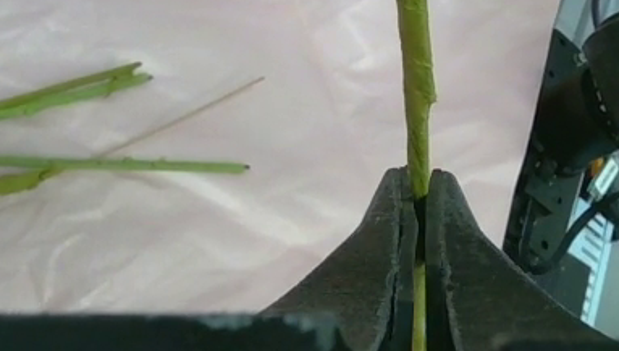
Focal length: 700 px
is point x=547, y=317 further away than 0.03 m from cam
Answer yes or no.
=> Yes.
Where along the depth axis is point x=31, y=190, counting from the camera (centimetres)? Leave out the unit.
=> 34.4
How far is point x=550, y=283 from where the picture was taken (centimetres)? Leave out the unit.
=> 46.1
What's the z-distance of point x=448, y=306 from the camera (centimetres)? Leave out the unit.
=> 7.9
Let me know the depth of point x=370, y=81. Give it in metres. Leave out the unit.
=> 0.450
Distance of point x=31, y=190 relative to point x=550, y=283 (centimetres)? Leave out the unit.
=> 31.7
